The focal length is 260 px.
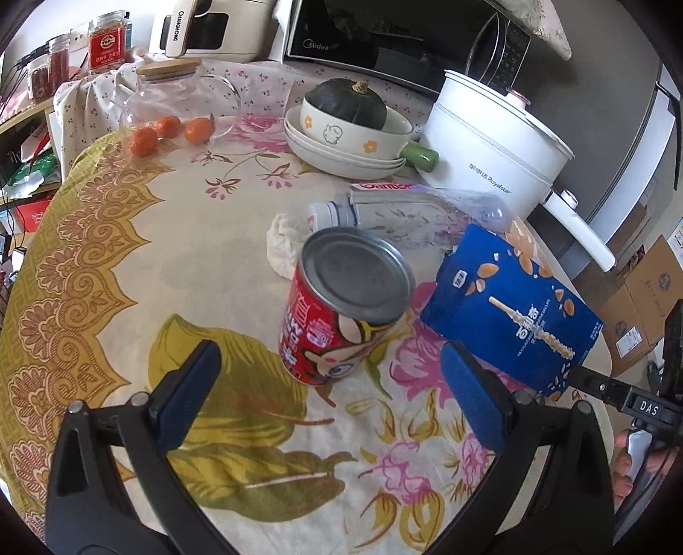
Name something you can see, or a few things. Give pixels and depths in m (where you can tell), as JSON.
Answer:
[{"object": "flattened clear plastic bottle", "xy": [406, 209]}, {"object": "glass jar", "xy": [179, 102]}, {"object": "crumpled white tissue", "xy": [283, 246], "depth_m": 0.181}, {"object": "dark squash", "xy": [350, 106], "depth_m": 0.257}, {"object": "white electric pot", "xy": [490, 145], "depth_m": 0.248}, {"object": "red drink can", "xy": [342, 308], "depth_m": 0.095}]

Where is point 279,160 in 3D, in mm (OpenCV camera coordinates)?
(-64, -139, 312)

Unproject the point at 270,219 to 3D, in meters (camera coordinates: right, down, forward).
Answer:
(-0.056, -0.047, 0.239)

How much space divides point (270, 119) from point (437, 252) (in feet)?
1.12

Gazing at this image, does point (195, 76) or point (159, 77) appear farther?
point (195, 76)

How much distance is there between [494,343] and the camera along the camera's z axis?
17.2cm

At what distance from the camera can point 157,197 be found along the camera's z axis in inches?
8.73

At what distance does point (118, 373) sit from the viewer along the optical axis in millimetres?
118

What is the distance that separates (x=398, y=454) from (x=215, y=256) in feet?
0.65

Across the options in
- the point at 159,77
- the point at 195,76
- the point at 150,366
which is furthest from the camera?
the point at 195,76

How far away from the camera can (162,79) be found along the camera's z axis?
0.613 ft

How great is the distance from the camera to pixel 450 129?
28.0 centimetres

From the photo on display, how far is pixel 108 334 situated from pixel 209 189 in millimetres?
177

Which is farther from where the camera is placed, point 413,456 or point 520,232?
point 520,232

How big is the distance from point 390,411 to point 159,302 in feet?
0.58

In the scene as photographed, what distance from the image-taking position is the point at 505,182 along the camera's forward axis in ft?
0.86

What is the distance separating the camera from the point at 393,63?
13.35 inches

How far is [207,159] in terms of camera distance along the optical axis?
28.2 centimetres
